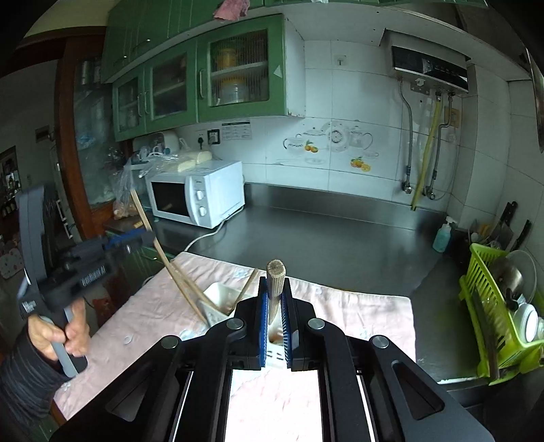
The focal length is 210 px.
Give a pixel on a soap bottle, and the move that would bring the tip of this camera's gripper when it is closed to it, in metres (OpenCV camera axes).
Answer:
(443, 236), offset (0.748, -0.014, 0.558)

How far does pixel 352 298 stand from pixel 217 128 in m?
1.051

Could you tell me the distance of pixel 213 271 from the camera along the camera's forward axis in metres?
0.647

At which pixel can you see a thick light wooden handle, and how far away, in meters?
(275,272), 0.102 meters

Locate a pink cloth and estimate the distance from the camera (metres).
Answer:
(357, 313), 0.484 metres

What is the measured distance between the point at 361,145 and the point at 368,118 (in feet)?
0.437

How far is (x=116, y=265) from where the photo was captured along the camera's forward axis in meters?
0.153

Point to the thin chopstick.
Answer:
(161,251)

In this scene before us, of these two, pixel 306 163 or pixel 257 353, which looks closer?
pixel 257 353

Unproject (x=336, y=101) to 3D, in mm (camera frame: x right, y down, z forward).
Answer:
(294, -583, 779)

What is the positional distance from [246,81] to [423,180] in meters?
0.900

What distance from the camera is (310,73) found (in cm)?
74.8

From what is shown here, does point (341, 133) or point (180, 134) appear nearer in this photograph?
point (341, 133)

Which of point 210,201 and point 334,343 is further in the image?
point 210,201

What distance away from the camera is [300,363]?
66mm

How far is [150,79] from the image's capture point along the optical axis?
0.682m

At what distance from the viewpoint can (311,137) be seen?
0.907 m

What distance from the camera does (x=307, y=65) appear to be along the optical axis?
0.729m

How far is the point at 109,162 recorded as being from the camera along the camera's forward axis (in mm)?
1054

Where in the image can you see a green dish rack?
(486,305)

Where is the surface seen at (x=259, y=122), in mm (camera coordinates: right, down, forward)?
(-57, -545, 952)

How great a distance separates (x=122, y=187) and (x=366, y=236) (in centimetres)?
137.0

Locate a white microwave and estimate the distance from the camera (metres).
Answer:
[197, 194], 0.825 metres
